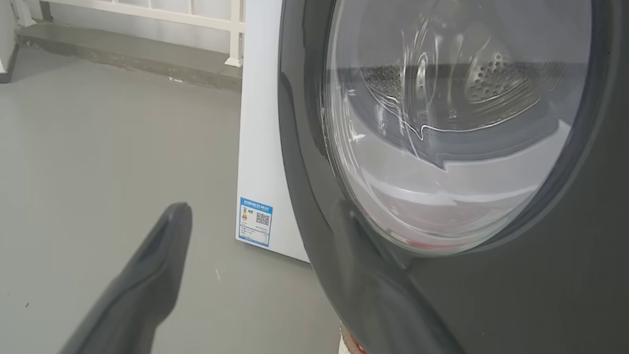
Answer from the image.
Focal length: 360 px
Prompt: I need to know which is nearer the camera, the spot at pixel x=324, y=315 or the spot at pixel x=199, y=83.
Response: the spot at pixel x=324, y=315

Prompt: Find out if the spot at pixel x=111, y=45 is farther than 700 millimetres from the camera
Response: yes

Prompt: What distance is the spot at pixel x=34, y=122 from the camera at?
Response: approx. 1067 millimetres

